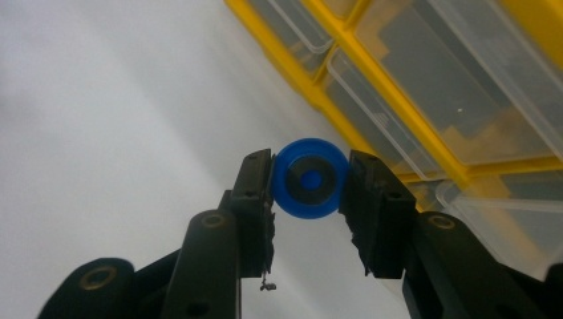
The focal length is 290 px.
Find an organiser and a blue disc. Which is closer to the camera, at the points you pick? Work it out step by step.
Organiser: pixel (363, 105), depth ~ 20.7 cm
Blue disc: pixel (311, 162), depth ~ 8.4 cm
Compare the depths: 8.4 < 20.7
Closer to the camera: blue disc
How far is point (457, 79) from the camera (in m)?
0.145
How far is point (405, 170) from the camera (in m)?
0.248
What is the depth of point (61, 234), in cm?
26.3
